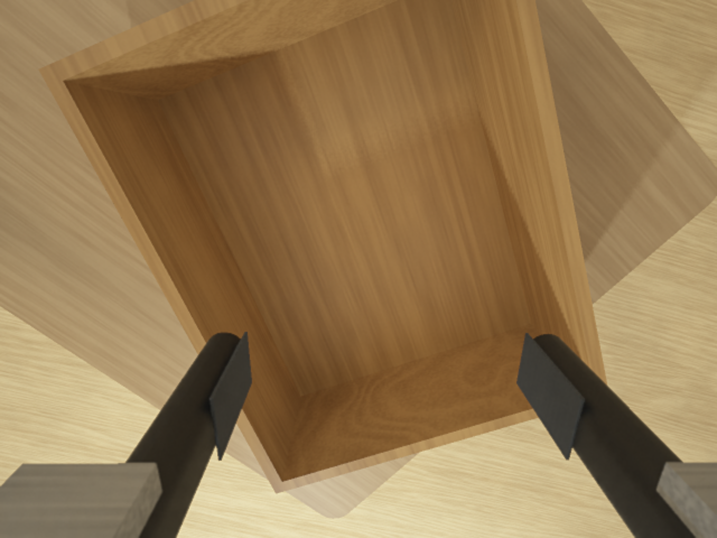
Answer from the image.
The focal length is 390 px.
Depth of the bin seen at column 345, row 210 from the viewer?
about 10.7 in
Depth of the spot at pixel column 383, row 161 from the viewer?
about 10.3 in
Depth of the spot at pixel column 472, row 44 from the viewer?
about 8.8 in
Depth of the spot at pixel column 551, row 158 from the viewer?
about 7.1 in
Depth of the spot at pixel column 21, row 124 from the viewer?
about 10.1 in
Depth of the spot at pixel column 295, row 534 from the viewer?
about 14.7 in
